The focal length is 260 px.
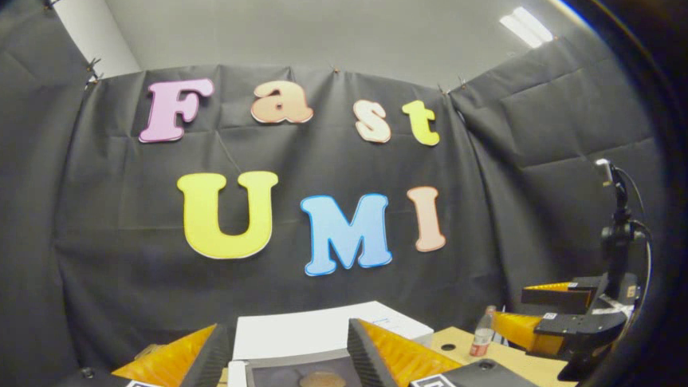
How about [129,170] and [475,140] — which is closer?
[129,170]

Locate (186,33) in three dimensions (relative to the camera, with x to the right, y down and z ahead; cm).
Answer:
(-133.5, -181.8, 162.7)

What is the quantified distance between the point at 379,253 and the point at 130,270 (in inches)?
34.87

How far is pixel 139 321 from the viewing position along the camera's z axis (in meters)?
0.505

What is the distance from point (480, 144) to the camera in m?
1.297

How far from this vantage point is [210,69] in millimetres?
974

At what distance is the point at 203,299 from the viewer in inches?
24.95

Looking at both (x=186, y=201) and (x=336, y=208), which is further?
(x=336, y=208)

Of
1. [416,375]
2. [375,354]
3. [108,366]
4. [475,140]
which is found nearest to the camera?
[416,375]

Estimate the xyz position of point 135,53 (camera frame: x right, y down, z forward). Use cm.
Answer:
(-196.4, -175.2, 155.6)

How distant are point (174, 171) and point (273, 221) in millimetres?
411

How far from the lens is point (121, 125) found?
684mm

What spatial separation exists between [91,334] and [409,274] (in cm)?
124.1

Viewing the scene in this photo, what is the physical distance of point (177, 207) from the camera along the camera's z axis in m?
0.696

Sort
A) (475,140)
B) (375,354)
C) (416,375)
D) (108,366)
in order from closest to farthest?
1. (416,375)
2. (375,354)
3. (108,366)
4. (475,140)

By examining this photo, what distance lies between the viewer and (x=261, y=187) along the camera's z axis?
0.843 m

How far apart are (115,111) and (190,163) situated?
0.485 meters

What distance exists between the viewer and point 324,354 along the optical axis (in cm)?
40.0

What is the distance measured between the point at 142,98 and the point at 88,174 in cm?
45.4

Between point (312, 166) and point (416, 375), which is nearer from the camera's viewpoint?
point (416, 375)

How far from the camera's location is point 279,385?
49.4 centimetres

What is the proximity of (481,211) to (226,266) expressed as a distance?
1177 mm

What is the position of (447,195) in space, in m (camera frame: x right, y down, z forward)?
(0.522, 0.005, 1.202)
